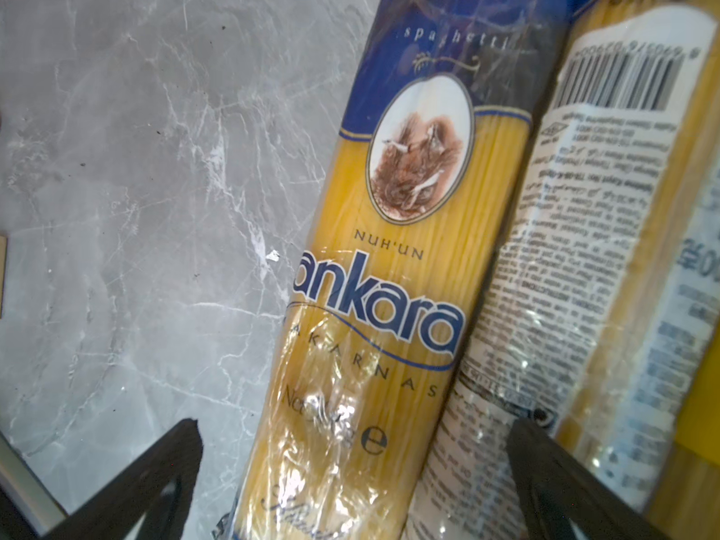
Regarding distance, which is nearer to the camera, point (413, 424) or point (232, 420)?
point (413, 424)

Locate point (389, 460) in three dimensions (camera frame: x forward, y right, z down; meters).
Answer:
(0.111, 0.010, 0.064)

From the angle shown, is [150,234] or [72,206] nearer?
[150,234]

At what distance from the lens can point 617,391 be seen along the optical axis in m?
0.09

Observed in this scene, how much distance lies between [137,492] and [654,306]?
0.457ft

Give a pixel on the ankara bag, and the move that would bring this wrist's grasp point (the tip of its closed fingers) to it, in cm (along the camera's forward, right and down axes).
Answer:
(380, 280), offset (2.0, 0.9, -4.4)

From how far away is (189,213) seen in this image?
18.3cm

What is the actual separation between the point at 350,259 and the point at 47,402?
24.3cm

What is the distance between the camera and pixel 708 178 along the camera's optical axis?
0.09 m

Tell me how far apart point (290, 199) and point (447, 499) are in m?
0.14

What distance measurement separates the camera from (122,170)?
7.94 inches

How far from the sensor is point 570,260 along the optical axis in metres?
0.10

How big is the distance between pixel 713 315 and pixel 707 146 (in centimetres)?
4.6

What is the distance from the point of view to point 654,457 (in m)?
0.09

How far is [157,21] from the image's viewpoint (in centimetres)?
20.2

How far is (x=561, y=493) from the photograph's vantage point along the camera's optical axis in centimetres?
7.5

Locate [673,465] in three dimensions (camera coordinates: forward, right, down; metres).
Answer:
(0.099, 0.100, 0.058)

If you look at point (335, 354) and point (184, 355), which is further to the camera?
point (184, 355)

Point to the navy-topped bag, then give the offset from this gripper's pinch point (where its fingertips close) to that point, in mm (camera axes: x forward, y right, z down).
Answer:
[592, 210], offset (-1, 74, -65)
